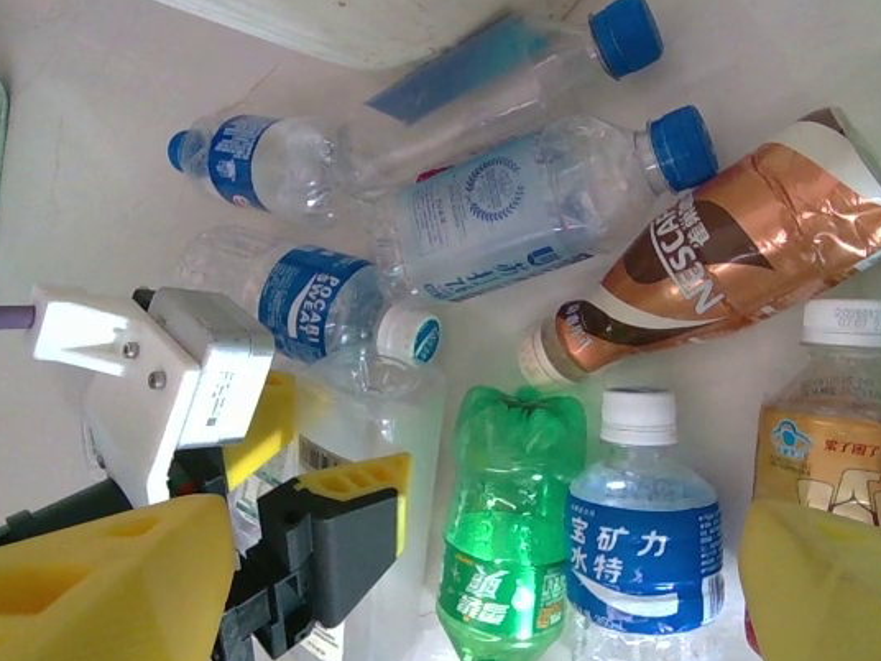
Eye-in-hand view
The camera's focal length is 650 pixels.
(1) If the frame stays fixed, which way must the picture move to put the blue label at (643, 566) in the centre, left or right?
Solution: left
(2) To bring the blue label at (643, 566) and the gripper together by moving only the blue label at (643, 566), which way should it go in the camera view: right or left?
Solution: left
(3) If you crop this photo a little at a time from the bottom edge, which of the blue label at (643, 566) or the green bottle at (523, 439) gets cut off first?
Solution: the blue label
